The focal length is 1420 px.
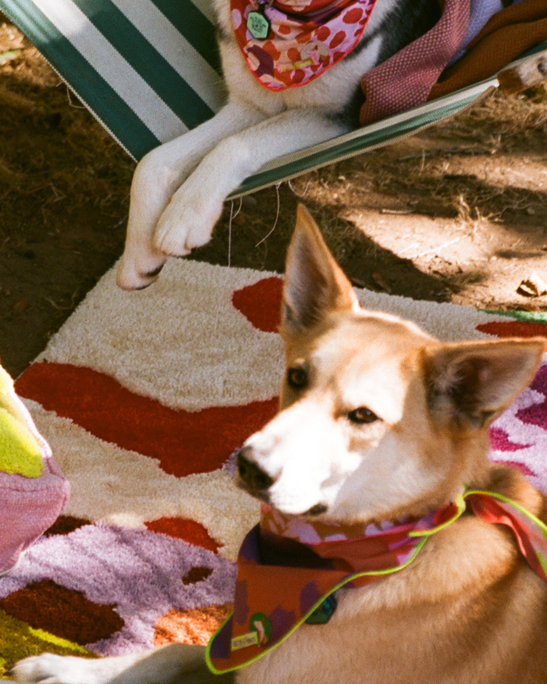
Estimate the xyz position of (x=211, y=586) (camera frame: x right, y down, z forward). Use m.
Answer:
(-0.13, 0.50, 2.92)

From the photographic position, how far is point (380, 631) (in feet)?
7.73

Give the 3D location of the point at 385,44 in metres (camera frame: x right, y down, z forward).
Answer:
(0.29, -0.77, 3.61)

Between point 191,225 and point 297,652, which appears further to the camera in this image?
point 191,225

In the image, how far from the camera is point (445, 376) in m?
2.25

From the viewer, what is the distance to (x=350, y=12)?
349 cm

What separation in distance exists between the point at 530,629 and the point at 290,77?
5.42ft

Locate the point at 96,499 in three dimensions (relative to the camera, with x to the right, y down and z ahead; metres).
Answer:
(-0.38, 0.34, 3.07)

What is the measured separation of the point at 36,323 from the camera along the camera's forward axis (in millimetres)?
3764

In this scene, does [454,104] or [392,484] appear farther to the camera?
[454,104]

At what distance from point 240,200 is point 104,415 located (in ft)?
3.83

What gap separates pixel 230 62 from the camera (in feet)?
11.8

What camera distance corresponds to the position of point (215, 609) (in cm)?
287

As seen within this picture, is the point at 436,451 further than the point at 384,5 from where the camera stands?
No

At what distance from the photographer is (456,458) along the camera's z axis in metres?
2.32

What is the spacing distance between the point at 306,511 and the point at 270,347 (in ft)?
4.59

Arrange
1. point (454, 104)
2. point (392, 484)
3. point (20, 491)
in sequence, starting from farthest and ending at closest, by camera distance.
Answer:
point (454, 104), point (20, 491), point (392, 484)

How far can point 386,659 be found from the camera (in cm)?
235

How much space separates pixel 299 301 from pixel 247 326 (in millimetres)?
1274

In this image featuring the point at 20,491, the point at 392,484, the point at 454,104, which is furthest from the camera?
the point at 454,104

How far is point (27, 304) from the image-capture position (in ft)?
12.5

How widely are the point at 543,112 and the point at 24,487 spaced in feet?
9.15

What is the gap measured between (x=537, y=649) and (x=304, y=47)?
171cm
